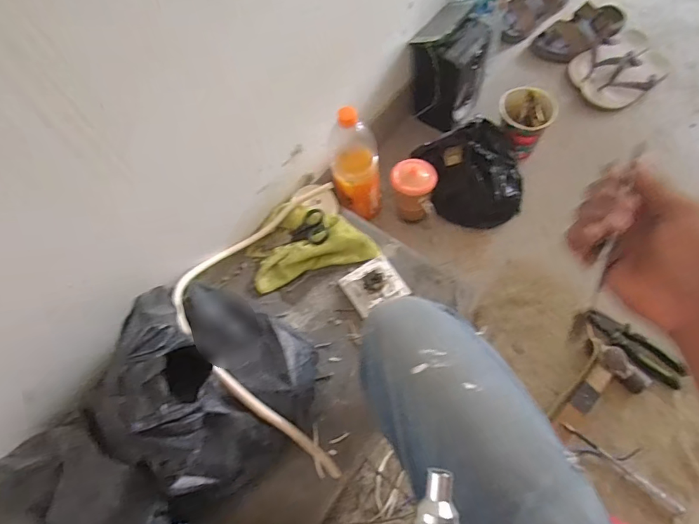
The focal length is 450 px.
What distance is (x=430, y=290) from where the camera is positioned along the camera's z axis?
28.21 inches

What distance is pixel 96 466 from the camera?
1.693 ft

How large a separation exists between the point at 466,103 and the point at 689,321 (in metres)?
0.772

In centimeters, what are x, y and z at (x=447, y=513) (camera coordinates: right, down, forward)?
(6.1, 15.5, 27.1)

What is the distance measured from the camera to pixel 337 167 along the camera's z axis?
2.605 ft

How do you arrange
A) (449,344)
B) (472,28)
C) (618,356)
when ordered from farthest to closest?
1. (472,28)
2. (618,356)
3. (449,344)

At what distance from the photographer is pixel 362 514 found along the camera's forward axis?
2.195 ft

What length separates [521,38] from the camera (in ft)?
3.462

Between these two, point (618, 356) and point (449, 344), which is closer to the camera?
point (449, 344)

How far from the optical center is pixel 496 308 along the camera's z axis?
784 millimetres

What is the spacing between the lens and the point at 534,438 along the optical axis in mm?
427

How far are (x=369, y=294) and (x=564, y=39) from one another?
31.76 inches

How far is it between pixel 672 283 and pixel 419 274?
0.463 meters

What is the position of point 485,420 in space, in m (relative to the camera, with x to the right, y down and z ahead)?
(0.137, 0.158, 0.438)

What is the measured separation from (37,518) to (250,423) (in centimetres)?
22.1

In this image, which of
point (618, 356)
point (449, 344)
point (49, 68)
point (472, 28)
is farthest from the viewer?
point (472, 28)

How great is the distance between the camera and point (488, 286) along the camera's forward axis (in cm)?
80.2

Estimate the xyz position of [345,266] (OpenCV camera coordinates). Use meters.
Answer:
(-0.004, 0.008, 0.759)

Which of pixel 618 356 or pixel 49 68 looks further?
pixel 618 356

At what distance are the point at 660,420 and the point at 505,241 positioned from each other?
39.4 cm

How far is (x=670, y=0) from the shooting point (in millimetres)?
1040

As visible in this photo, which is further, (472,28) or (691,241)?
(472,28)

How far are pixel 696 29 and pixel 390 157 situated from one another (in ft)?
2.628
